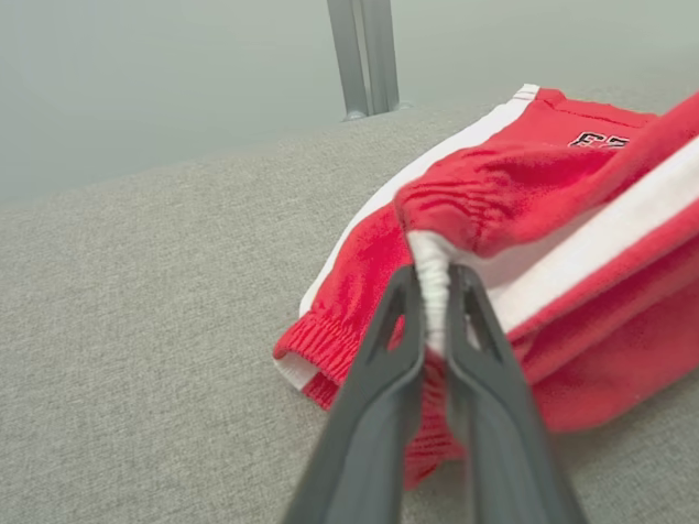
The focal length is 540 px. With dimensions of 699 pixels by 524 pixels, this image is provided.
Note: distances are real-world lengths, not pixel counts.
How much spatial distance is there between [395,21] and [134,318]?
0.566 metres

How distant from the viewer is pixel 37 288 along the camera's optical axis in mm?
313

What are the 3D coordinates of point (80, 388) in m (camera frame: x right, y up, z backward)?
(-0.117, -0.055, -0.249)

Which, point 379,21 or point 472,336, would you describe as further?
point 379,21

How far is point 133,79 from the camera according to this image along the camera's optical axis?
0.664 metres

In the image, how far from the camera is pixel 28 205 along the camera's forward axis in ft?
1.333

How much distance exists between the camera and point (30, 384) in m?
0.256

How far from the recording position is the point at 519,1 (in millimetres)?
721

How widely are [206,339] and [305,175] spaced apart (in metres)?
0.149

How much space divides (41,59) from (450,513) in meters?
0.661

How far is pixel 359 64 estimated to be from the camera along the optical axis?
72.5 centimetres

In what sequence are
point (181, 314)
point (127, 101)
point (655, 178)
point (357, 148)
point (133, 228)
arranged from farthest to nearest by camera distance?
point (127, 101), point (357, 148), point (133, 228), point (181, 314), point (655, 178)

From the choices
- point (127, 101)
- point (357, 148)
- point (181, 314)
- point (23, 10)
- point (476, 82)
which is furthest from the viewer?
point (476, 82)

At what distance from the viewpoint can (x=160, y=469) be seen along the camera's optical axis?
21.2 cm

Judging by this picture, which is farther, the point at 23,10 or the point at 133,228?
the point at 23,10

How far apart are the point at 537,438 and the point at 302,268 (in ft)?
0.740

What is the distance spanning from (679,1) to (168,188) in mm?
848

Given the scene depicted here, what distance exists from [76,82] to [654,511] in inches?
27.53

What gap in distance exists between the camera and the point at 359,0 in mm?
678

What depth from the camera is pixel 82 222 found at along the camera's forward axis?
1.198 feet

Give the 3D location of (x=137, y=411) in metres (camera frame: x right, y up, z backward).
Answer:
(-0.087, -0.062, -0.234)

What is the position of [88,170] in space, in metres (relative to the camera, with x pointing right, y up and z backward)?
(-0.323, 0.115, -0.707)

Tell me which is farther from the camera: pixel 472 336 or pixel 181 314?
pixel 181 314
